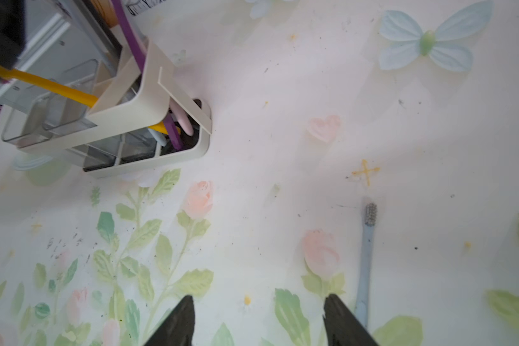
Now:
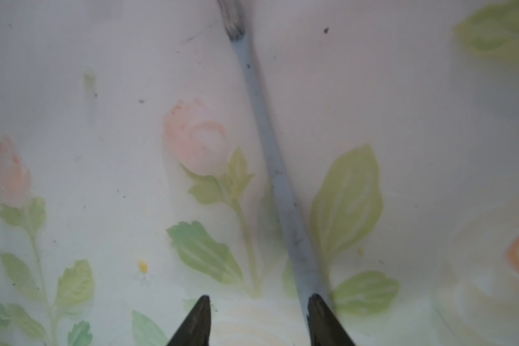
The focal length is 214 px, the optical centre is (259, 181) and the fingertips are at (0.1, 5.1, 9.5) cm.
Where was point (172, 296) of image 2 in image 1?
[256, 331]
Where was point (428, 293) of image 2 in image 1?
out of view
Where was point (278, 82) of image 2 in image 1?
[381, 256]
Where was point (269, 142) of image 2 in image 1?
[363, 282]
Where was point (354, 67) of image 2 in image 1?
[426, 275]
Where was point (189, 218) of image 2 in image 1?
[293, 291]
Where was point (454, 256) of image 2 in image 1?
out of view
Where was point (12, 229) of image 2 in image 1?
[178, 226]
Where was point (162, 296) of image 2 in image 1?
[248, 326]
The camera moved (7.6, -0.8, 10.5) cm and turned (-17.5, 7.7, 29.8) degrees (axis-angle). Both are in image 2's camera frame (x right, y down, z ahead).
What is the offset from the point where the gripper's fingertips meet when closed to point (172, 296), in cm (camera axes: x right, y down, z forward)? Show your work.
Match in image 1: (256, 331)
Lens distortion: small
Without the rotation = (256, 331) rotated by (17.5, -7.7, -29.8) degrees = (280, 242)
Disparity in x = 280 - 172 = 108 px
Pixels from centre = 280 - 259 = 21 px
Depth = (focal length * move right - pixels from centre * move ahead) / disparity = (214 * 7.6 - 21 * 10.5) / 108 = (1626.4 - 220.5) / 108 = 1405.9 / 108 = 13.0 cm
Right of the camera ~ -5.3 cm
Down from the camera ~ 6.5 cm
Offset = (right, down, depth) - fingertips = (-5.3, 6.5, 13.0) - (0.1, 5.1, 9.5) = (-5.4, 1.4, 3.5) cm
Between the fingers? no
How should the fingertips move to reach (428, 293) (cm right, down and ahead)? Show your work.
Match in image 1: out of view, so can't triangulate
Estimated depth ~ 10.4 cm
Right of the camera ~ 8.3 cm
Down from the camera ~ 5.1 cm
Offset = (right, down, depth) - fingertips = (8.3, 5.1, 10.4) - (0.1, 5.1, 9.5) = (8.2, 0.0, 0.9) cm
Between the fingers? no
